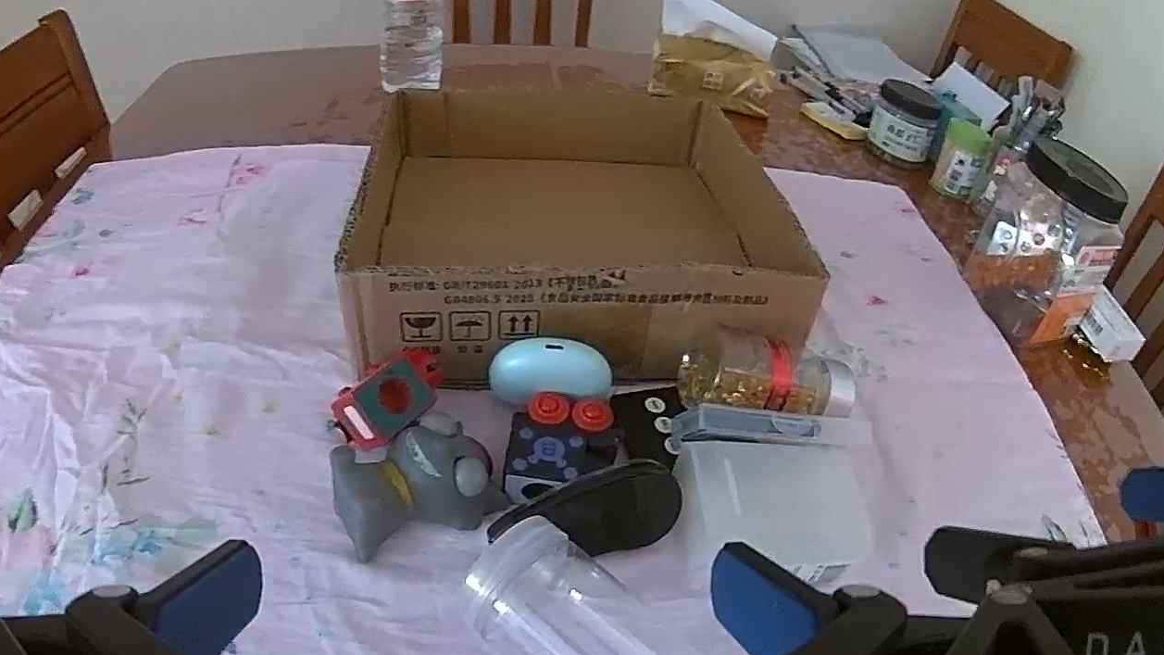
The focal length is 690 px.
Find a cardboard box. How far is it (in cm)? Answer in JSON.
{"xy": [611, 220], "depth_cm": 47.1}
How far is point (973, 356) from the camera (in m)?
0.402
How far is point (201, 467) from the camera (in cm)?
32.7
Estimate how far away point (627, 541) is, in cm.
29.5
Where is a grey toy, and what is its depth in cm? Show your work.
Location: (436, 471)
Opposite edges: (336, 513), (489, 456)
Size in pixels = sqrt((489 - 336)**2 + (513 - 456)**2) = 163 px
Physical size ~ 7.1 cm
Distance from the camera = focal length * physical size / size in pixels = 690 * 7.1 / 163 = 30.1 cm
